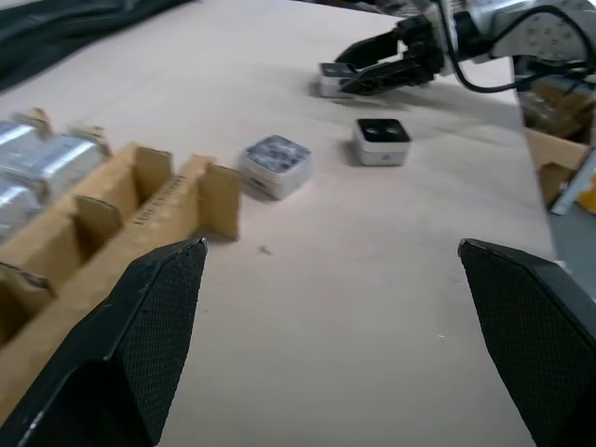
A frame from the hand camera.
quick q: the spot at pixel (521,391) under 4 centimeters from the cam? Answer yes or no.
No
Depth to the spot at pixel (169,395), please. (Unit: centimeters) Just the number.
7.5
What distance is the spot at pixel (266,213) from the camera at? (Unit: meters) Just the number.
0.243
